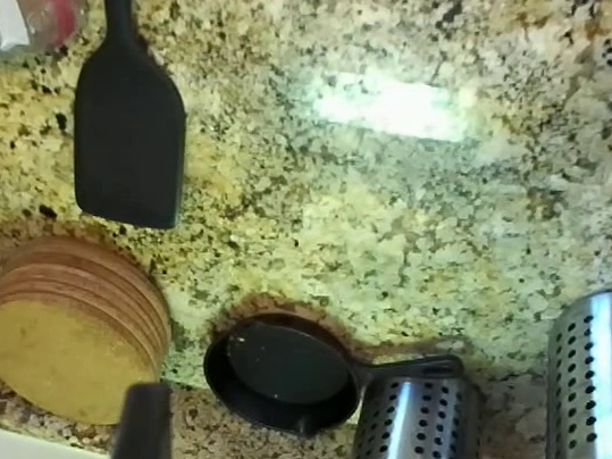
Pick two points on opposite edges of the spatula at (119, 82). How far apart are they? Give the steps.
Real size ≈ 7.9 cm
Endpoints: (77, 82), (173, 82)
Apparent size = 173 − 77 = 96 px
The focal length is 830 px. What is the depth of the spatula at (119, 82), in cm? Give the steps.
Distance = focal length × real size ÷ apparent size = 830 × 7.9 ÷ 96 = 68.3 cm
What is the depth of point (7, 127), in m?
0.719
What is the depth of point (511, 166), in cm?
62.0
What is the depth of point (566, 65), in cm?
55.5
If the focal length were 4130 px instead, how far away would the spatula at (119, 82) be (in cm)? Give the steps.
Distance = focal length × real size ÷ apparent size = 4130 × 7.9 ÷ 96 = 339.9 cm
